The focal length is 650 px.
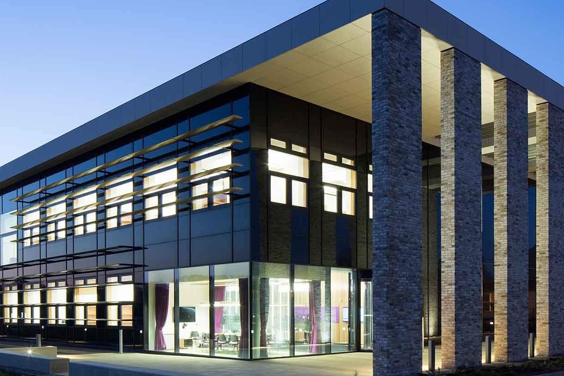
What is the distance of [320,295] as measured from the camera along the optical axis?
25150 mm

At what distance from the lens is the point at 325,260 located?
83.6ft

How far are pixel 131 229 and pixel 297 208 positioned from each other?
8840 mm

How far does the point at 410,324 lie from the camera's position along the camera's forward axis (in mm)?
18297

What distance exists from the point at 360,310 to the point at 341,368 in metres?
7.20

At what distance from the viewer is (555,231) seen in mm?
26275

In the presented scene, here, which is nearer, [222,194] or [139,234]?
[222,194]

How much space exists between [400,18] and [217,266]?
11.0 m

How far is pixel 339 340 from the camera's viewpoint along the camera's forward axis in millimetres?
25844

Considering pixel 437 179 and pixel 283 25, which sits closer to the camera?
pixel 283 25

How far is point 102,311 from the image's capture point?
30.5 metres

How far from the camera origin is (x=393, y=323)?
57.7 ft

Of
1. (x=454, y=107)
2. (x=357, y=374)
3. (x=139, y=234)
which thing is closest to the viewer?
(x=357, y=374)

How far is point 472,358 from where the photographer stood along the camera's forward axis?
20.4 metres

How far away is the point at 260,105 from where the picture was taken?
937 inches

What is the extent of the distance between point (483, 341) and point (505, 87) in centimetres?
1413

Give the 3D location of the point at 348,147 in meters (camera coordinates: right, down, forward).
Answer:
(2.75, -1.65, 27.21)

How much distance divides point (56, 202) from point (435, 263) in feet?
67.4

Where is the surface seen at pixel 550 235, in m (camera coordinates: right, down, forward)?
(10.54, 1.90, 25.99)

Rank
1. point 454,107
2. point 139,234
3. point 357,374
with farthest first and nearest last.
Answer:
point 139,234, point 454,107, point 357,374

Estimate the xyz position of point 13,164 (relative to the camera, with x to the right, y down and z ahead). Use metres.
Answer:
(-15.97, -1.41, 37.97)

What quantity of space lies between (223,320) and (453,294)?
850cm
